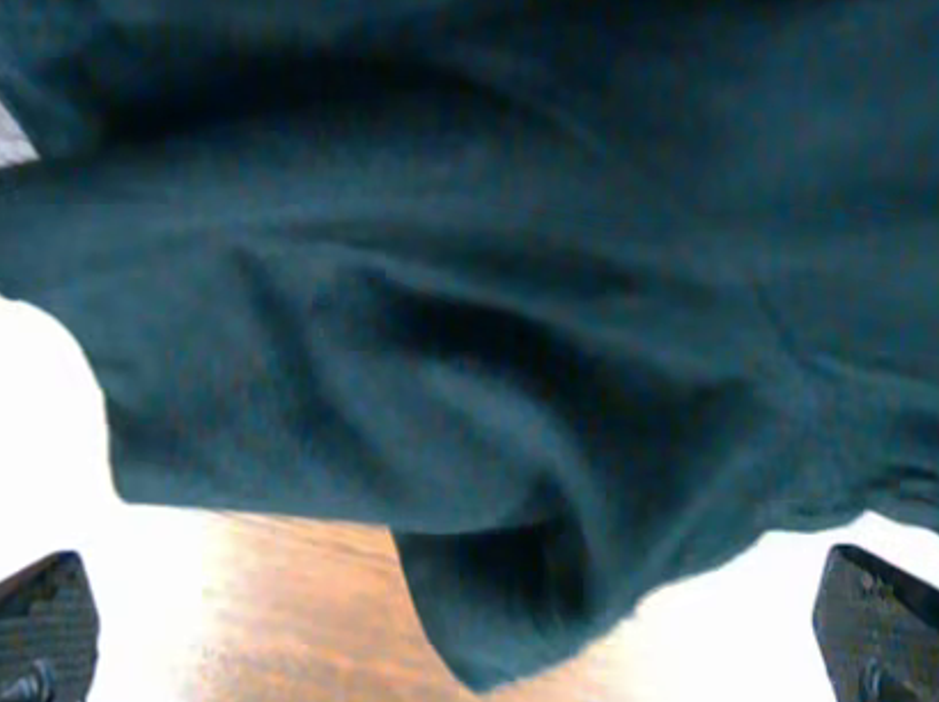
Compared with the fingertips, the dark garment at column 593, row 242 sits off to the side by 23 mm right.
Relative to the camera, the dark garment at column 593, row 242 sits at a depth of 123 mm.
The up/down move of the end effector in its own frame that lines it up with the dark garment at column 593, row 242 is 30 mm up.
